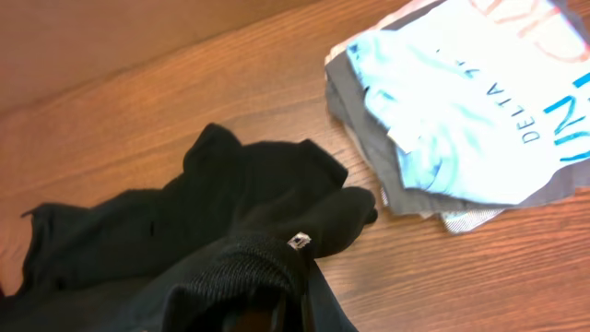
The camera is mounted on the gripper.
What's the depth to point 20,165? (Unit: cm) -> 53.4 cm
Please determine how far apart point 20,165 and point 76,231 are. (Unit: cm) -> 18.4 cm
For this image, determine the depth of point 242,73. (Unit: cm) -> 49.3 cm
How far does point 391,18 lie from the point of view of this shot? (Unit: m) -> 0.392 m
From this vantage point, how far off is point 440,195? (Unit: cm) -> 32.9 cm
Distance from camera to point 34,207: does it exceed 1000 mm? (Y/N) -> N
